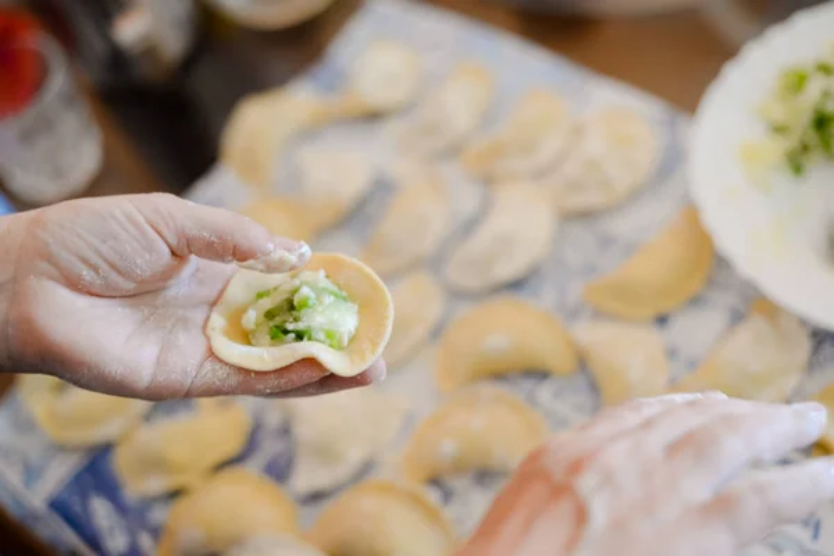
Q: Need to know how long the raw dumpling at pixel (314, 331) is before moving on. In mm, please. Number only.
A: 75
Q: how big is the dumpling on tray at pixel (473, 435) lengthwise
In mm, please. Number only.
A: 68
Q: Quick question, how long is the filling in dough at pixel (302, 313)? In mm, please. Number only.
A: 46
